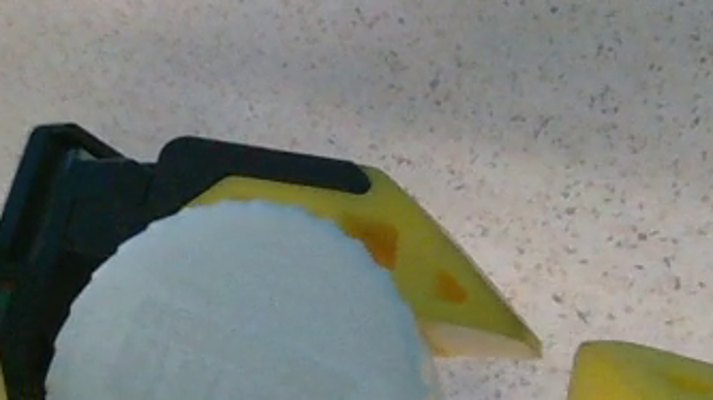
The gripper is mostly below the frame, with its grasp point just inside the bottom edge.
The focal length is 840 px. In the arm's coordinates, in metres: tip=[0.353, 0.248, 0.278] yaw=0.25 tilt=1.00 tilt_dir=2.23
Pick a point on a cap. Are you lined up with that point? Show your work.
Cap: at (238, 375)
Going straight down, the gripper lands at: (285, 386)
Offset right in the picture ≈ 0.001 m
Offset up in the picture ≈ 0.001 m
Picture right, in the arm's axes = (cos(yaw), sin(yaw)) = (cos(0.25), sin(0.25)) = (0.969, 0.247)
Picture up, in the arm's axes = (-sin(yaw), cos(yaw)) = (-0.247, 0.969)
Move = offset right × picture right + offset up × picture up = 0.001 × (0.969, 0.247) + 0.001 × (-0.247, 0.969) = (0.001, 0.001) m
New position = tip + move = (0.353, 0.248) + (0.001, 0.001) = (0.354, 0.249) m
Length of the move = √(0.001² + 0.001²) = 0.001 m
Lined up (within 0.02 m)? 0.001 < 0.02, so yes
